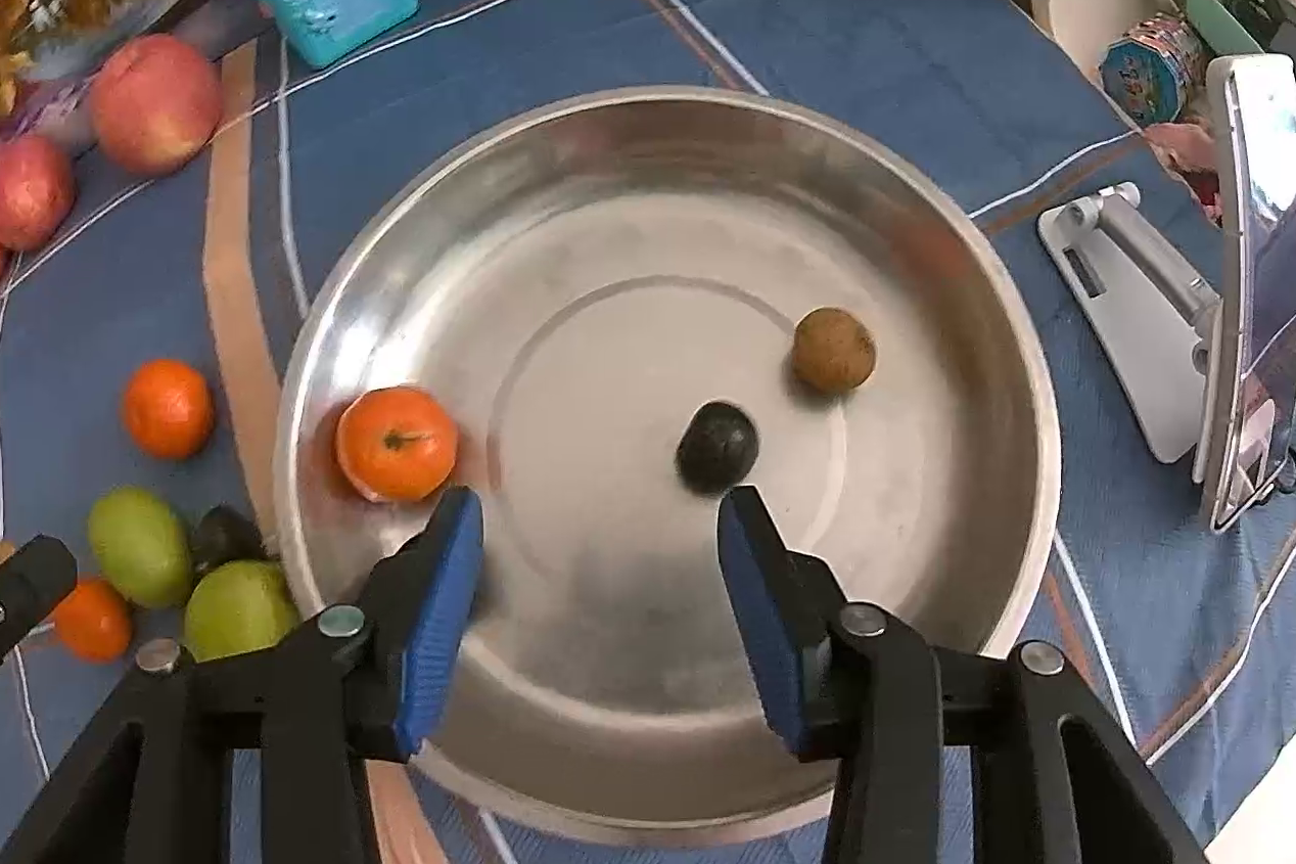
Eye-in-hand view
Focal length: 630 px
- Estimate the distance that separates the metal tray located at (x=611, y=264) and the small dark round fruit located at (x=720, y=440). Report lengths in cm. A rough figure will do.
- 8 cm.
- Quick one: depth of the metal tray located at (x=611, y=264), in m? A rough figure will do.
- 0.22 m.
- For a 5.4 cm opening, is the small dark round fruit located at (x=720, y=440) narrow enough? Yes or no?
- Yes.
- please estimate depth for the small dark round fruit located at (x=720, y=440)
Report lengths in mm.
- 171 mm.
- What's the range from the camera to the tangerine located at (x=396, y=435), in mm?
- 176 mm.
